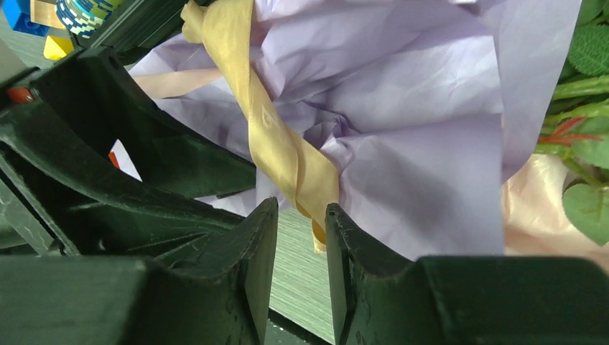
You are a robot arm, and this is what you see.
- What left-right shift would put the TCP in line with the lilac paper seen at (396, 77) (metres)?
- Right by 0.052 m.
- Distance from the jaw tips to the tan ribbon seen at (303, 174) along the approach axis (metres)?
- Roughly 0.011 m.
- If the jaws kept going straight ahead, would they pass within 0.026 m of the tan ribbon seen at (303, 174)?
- Yes.
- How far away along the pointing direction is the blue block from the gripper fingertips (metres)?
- Roughly 0.284 m.
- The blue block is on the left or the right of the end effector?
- Left.
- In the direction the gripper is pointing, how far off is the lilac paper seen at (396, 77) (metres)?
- Roughly 0.066 m.
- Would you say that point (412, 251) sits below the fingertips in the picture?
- Yes.
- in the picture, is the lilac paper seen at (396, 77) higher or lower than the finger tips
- Higher.
